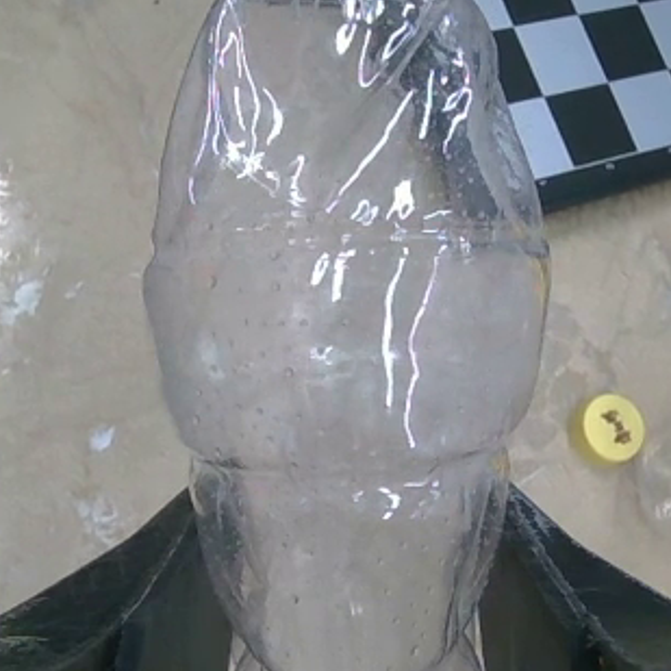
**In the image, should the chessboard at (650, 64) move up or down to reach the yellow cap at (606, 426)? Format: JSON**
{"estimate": "down"}

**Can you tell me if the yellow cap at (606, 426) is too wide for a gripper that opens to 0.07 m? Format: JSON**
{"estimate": false}

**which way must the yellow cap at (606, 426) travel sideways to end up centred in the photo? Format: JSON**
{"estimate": "left"}

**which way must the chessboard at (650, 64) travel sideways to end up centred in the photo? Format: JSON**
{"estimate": "left"}

